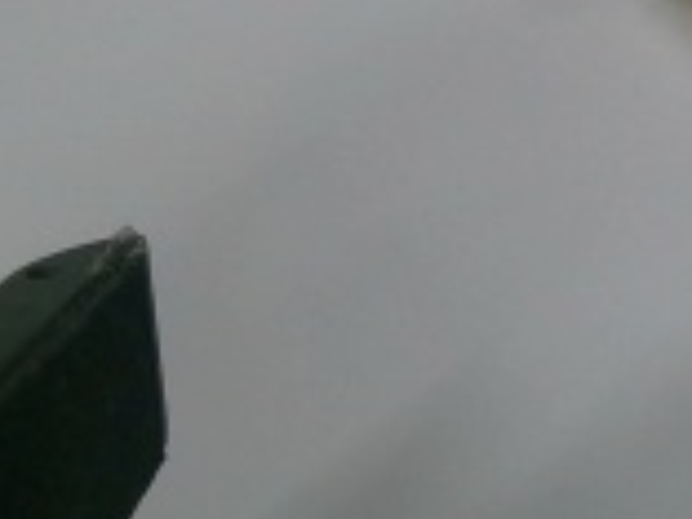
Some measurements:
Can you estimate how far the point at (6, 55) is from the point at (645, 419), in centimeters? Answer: Somewhere around 13.5cm.
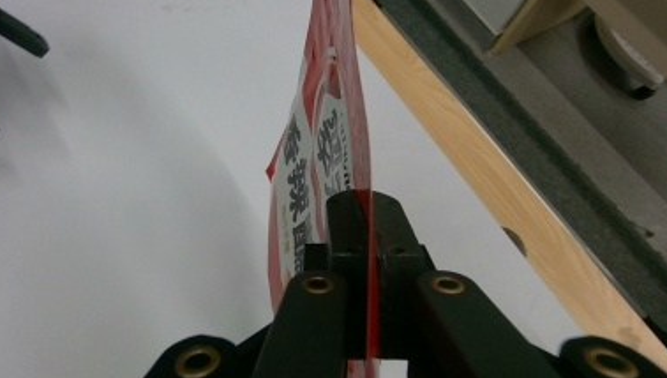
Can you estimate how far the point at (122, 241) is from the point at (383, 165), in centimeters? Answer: Somewhere around 25.4cm.
